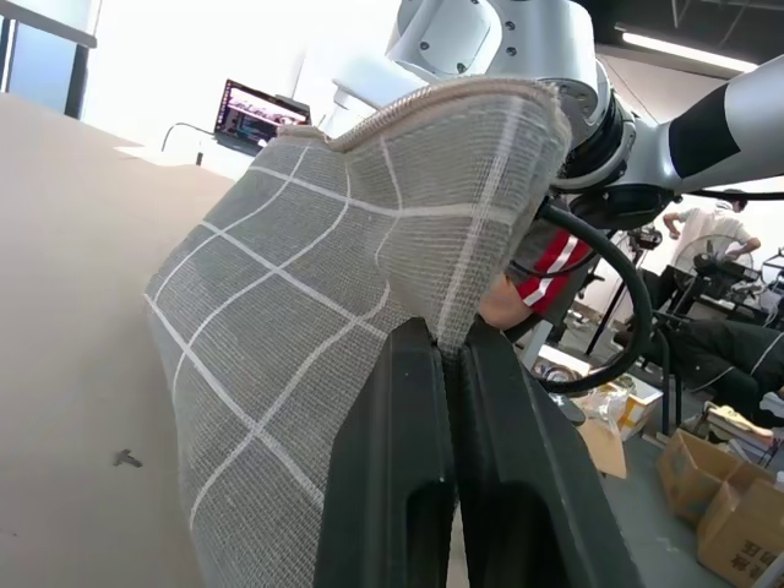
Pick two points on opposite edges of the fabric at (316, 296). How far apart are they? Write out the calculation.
Real span ≈ 12.2 cm
Opposite edges: (184, 508), (450, 82)
Span in pixels = √((450 − 184)² + (508 − 82)²) = 502 px
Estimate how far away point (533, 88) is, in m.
0.092
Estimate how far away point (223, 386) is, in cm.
14.1
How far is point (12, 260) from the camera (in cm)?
23.1
